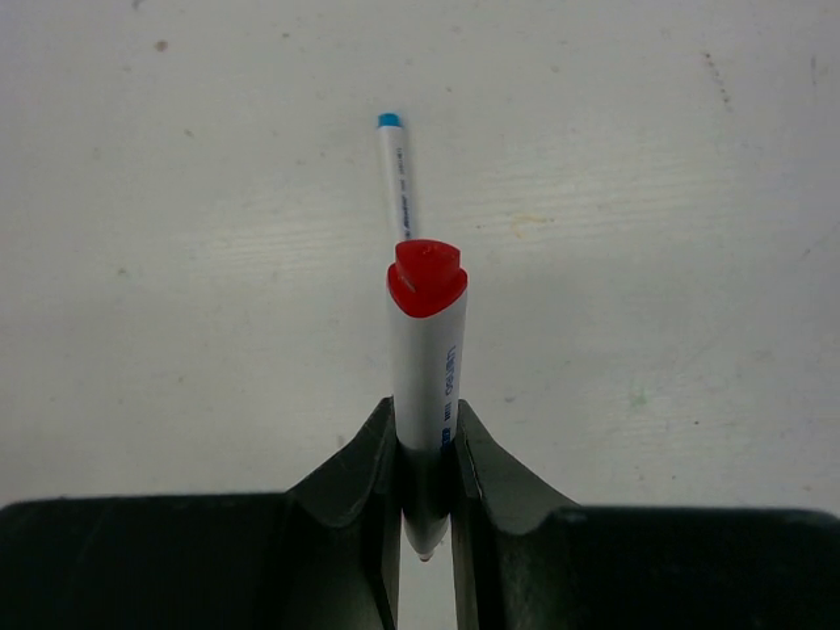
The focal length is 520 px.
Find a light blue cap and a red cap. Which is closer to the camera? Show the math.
Light blue cap: pixel (386, 118), depth ≈ 24.4 cm
Red cap: pixel (427, 278), depth ≈ 8.7 cm
Depths: 8.7 < 24.4
Answer: red cap
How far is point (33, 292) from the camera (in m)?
0.304
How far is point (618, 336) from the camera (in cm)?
24.8
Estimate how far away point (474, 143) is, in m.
0.247
